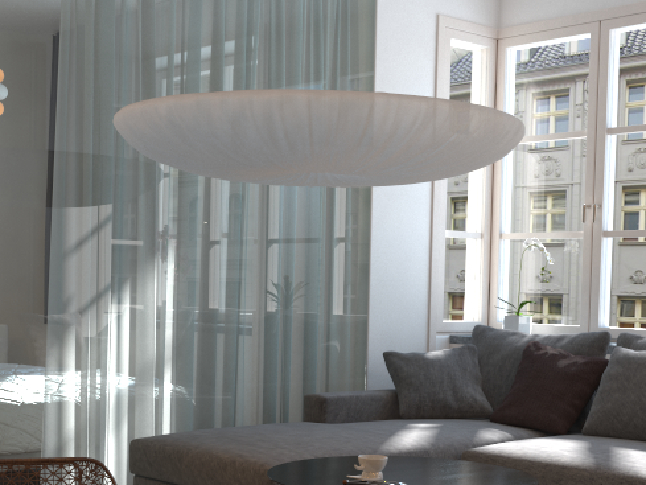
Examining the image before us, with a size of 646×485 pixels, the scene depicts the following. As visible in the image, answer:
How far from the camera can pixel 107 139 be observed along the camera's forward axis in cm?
504

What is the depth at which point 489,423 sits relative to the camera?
17.7ft

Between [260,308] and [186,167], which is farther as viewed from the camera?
[260,308]

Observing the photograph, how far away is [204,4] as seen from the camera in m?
5.39

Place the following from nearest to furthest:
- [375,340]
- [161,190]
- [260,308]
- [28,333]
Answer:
[28,333]
[161,190]
[260,308]
[375,340]

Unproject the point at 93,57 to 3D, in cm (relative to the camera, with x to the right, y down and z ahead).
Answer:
(-96, -77, 500)

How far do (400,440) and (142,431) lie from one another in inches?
46.5

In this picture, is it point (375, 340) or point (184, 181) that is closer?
point (184, 181)

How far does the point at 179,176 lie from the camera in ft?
17.3

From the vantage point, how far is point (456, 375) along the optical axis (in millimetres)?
5645

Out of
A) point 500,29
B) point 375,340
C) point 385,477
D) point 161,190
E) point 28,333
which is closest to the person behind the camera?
point 385,477

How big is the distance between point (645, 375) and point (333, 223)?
1.75 m

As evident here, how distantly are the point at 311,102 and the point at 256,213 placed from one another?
2.05m

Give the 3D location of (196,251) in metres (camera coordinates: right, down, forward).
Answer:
(-0.58, 0.04, 5.33)

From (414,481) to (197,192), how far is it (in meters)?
2.23

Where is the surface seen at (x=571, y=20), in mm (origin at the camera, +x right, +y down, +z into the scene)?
(1317, -1168, 6342)

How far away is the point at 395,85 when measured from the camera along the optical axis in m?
6.19

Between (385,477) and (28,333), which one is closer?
(385,477)

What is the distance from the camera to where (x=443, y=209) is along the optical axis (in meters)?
6.42

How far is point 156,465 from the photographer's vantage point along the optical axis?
15.3ft

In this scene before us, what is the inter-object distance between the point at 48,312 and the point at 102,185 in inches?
23.4

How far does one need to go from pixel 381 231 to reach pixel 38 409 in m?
2.12

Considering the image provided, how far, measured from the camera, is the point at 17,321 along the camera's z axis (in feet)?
15.5
